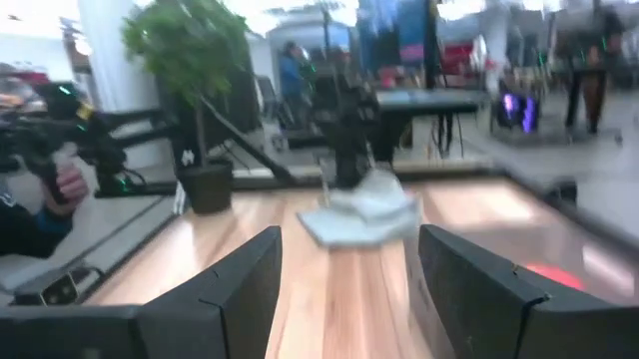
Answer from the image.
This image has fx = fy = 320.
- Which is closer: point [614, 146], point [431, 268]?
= point [431, 268]
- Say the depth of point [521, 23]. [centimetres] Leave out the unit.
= 403.8
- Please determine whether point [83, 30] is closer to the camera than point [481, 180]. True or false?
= False.
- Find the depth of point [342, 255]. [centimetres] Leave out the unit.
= 49.4
